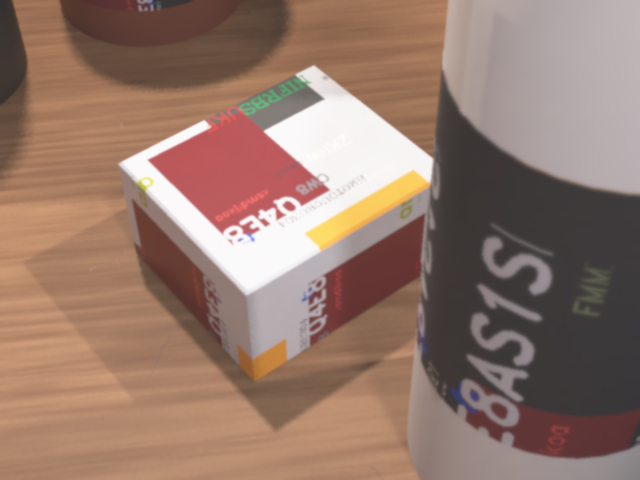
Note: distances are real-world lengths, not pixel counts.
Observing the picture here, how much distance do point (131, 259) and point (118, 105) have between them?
2.70 inches

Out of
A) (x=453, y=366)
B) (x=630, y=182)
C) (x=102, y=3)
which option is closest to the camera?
(x=630, y=182)

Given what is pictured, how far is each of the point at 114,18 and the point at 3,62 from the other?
42mm

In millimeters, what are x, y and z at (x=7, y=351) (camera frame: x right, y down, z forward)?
(-83, 30, 283)

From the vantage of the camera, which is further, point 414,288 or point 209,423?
point 414,288

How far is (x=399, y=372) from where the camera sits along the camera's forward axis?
10.93 inches

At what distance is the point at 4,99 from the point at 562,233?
0.23 metres

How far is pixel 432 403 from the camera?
0.757ft

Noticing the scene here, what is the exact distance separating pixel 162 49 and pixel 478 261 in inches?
8.38

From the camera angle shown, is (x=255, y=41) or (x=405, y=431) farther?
(x=255, y=41)

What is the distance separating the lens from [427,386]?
0.23 meters

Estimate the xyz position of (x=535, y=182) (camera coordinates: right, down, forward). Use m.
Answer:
(0.033, -0.009, 0.165)

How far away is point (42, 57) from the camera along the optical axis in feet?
1.21

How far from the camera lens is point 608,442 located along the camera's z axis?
0.691ft

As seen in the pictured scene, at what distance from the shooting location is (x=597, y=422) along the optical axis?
0.672ft

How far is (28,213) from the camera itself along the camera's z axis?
1.041 feet

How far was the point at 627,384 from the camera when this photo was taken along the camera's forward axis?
0.20 metres
